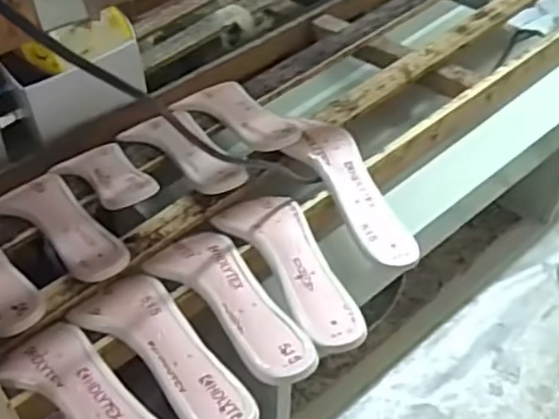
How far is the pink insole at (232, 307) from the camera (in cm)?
53.7
